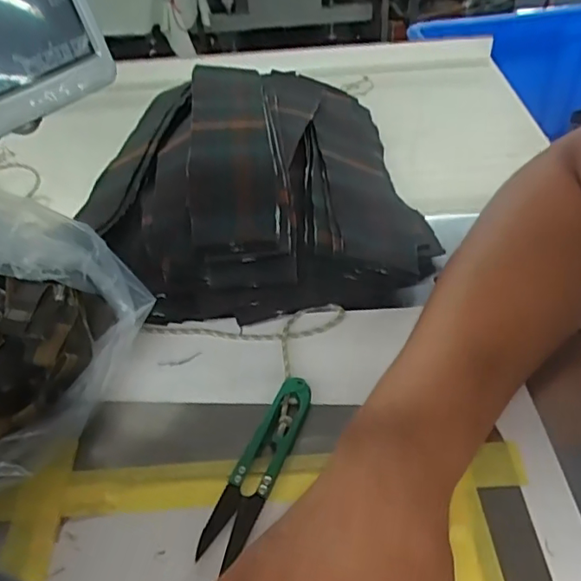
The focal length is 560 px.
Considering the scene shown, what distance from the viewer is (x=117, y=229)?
1.400 feet

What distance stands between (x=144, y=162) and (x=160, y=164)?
0.098ft

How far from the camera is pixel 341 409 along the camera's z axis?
0.312 meters

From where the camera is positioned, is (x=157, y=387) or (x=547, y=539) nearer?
(x=547, y=539)

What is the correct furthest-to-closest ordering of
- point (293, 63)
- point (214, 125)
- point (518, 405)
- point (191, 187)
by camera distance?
point (293, 63), point (214, 125), point (191, 187), point (518, 405)

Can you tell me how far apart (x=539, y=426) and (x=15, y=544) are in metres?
0.269

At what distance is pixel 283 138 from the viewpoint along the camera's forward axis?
42.2 cm

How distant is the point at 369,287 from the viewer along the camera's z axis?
36.2 centimetres

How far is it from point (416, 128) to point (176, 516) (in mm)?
418

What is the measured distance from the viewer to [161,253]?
14.58 inches

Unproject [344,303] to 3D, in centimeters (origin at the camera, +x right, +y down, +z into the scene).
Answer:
(3.5, 0.8, 36.5)

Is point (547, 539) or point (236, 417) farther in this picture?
point (236, 417)

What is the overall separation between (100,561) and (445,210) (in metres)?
0.349

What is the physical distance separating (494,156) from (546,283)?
25.6 centimetres

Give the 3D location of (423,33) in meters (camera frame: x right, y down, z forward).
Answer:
(0.176, -0.338, 0.752)

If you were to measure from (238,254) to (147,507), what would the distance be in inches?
6.11

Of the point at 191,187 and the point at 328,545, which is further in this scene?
the point at 191,187

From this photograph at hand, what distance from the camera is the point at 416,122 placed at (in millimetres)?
554

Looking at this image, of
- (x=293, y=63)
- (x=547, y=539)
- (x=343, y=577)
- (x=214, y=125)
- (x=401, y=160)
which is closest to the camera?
(x=343, y=577)

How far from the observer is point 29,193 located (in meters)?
0.510

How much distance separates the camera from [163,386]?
332 millimetres

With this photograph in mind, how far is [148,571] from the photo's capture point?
257 mm

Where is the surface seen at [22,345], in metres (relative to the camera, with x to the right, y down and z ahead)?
(-0.144, 0.029, 0.303)
